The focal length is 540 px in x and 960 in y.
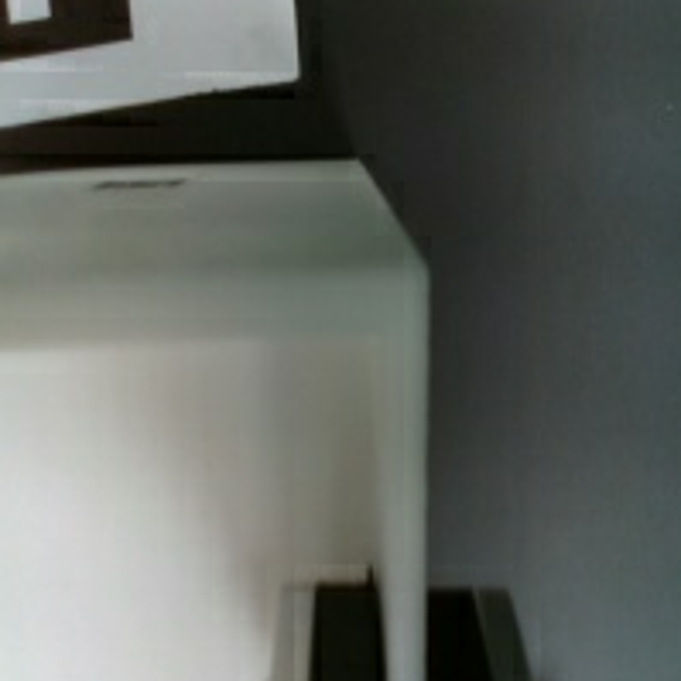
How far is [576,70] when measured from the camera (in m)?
0.175

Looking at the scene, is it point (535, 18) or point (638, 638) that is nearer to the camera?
point (535, 18)

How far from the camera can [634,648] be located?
0.202 metres

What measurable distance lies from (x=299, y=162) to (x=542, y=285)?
8.6 cm

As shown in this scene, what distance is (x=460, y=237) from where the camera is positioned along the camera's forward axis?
18.1cm

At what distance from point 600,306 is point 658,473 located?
4.3 centimetres

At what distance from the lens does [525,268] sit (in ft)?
0.599

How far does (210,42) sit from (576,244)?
12.6 centimetres

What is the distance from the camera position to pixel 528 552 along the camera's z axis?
196 millimetres

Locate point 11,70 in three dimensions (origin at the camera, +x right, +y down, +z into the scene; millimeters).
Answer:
(-101, -47, 169)

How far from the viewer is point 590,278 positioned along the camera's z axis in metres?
0.184

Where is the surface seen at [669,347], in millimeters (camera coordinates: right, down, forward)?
(116, 1, 188)

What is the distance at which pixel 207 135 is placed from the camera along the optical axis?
0.174 m

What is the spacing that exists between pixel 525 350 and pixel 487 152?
0.041 m

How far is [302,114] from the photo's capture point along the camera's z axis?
0.174 metres

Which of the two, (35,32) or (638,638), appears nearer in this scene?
(35,32)
